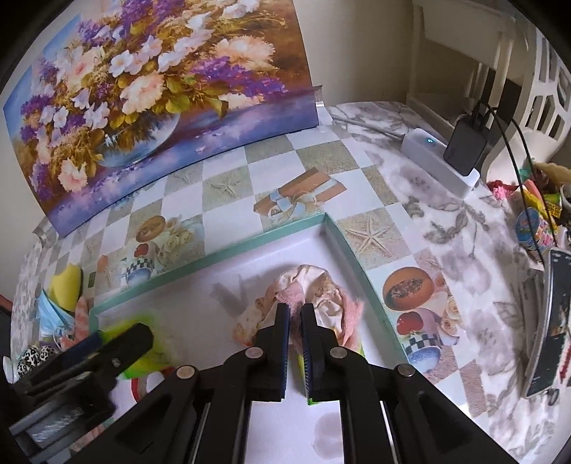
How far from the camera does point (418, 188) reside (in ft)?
0.756

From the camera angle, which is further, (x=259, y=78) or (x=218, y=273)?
(x=259, y=78)

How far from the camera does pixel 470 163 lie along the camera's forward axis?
182 millimetres

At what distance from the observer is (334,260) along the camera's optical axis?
0.641ft

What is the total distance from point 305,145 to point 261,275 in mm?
191

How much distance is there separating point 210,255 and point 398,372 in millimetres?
170

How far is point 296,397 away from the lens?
0.136 meters

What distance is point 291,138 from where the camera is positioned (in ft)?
1.008

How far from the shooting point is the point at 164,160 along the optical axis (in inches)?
11.73

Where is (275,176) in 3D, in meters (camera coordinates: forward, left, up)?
(0.264, 0.012, 0.067)

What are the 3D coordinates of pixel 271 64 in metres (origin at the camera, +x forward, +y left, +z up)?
(0.246, 0.020, 0.237)

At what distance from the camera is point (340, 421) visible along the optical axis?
4.70 inches

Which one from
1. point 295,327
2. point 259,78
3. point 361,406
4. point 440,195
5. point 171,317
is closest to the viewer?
point 361,406

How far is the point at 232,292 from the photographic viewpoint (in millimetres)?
193

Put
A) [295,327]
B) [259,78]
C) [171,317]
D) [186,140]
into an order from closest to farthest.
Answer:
[295,327] → [171,317] → [259,78] → [186,140]

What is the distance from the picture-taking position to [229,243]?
8.79 inches

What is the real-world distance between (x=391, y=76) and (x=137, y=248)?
1.796 ft

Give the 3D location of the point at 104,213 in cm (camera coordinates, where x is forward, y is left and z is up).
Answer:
(30.5, 33.0, 4.2)

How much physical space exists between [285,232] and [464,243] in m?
0.195

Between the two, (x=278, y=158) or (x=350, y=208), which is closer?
(x=350, y=208)

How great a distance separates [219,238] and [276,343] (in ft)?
0.550

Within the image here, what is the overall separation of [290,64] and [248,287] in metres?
0.298

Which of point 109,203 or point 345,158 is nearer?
point 345,158
